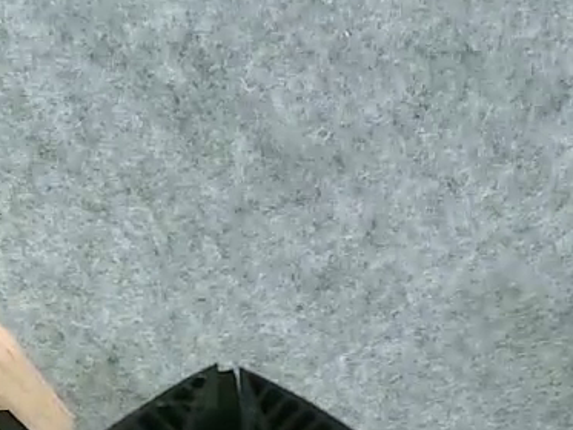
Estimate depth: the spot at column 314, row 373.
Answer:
roughly 255 mm
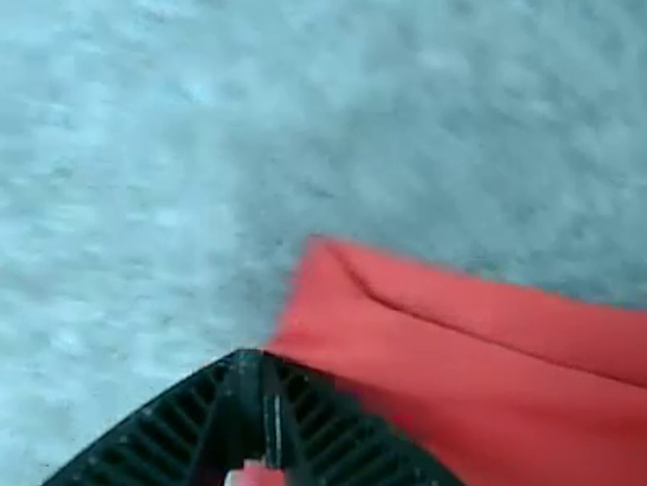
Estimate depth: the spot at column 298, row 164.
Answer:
roughly 123 mm
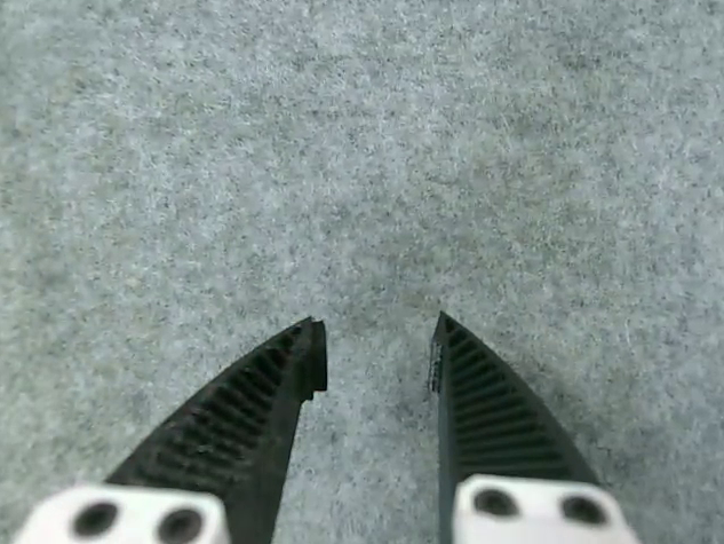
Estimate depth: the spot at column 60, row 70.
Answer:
roughly 169 mm
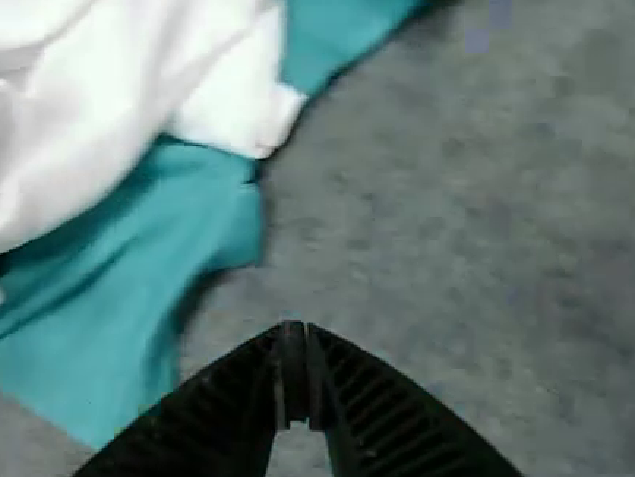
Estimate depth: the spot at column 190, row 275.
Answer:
roughly 269 mm
